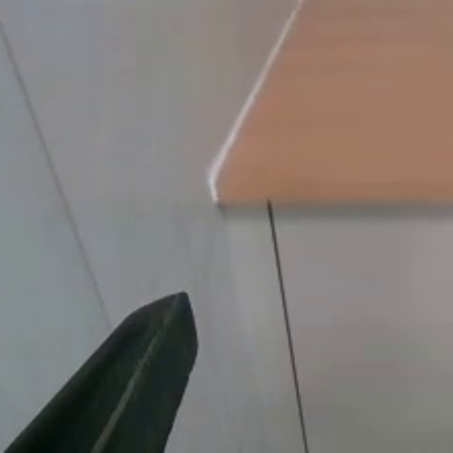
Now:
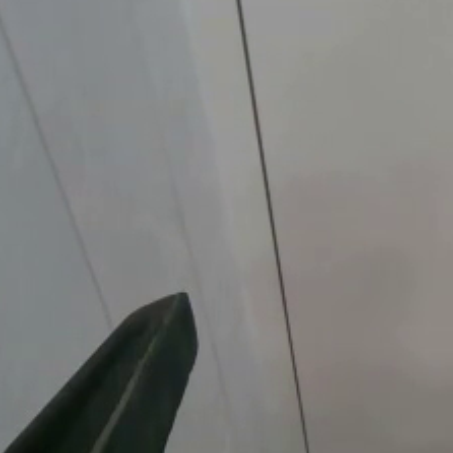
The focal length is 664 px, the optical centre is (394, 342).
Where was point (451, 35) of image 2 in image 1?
[433, 357]
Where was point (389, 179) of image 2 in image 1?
[390, 431]
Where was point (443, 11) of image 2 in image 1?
[427, 345]
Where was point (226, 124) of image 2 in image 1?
[272, 404]
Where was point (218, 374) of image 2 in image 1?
out of view
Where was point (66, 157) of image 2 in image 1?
out of view
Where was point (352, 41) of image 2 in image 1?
[363, 361]
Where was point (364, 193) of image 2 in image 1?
[372, 438]
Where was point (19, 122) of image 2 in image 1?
out of view
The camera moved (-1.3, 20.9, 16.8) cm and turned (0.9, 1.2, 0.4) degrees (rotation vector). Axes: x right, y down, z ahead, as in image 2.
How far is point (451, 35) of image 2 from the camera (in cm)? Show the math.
Same point in image 1: (433, 357)
Lens distortion: small
Without the rotation = (433, 357) rotated by (-0.9, -1.2, -0.4) degrees = (419, 367)
Parallax in y = 367 - 35 = 332 px
Pixels from centre = 367 - 342 = 25 px
Depth = (focal length · move down - pixels from centre · move ahead) / parallax = (664 · 20.9 - 25 · 16.8) / 332 = (13877.6 - 420) / 332 = 13457.6 / 332 = 40.5 cm
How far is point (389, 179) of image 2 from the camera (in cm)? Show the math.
Same point in image 1: (390, 431)
Lens distortion: small
Without the rotation = (390, 431) rotated by (-0.9, -1.2, -0.4) degrees = (377, 442)
Parallax in y = 442 - 179 = 263 px
Pixels from centre = 442 - 342 = 100 px
Depth = (focal length · move down - pixels from centre · move ahead) / parallax = (664 · 20.9 - 100 · 16.8) / 263 = (13877.6 - 1680) / 263 = 12197.6 / 263 = 46.4 cm
